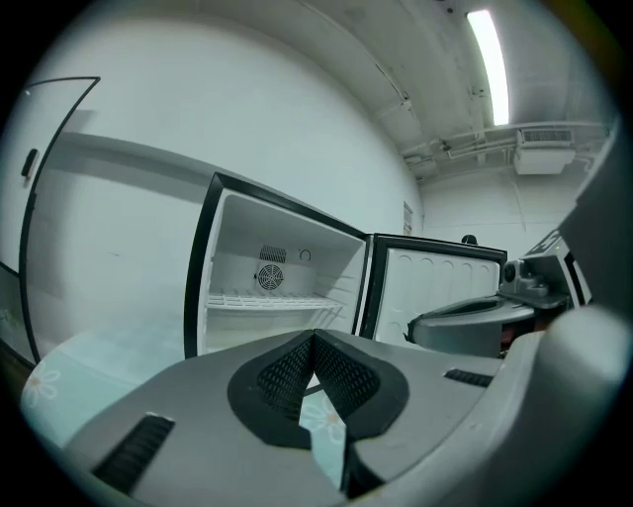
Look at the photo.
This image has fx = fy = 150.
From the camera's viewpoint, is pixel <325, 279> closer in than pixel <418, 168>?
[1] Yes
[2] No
[1]
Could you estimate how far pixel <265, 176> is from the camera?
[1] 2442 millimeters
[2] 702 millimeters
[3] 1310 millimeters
[2]
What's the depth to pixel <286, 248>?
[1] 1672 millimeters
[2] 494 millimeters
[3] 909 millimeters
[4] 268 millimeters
[2]
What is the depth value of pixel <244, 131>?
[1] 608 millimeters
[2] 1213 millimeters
[1]
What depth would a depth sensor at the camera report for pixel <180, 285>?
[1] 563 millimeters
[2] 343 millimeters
[1]
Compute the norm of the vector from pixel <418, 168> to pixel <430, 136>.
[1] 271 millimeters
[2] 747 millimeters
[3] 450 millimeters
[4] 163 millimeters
[2]
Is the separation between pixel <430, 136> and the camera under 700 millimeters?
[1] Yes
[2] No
[2]
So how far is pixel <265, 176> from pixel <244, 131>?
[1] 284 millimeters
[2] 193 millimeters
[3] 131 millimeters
[1]
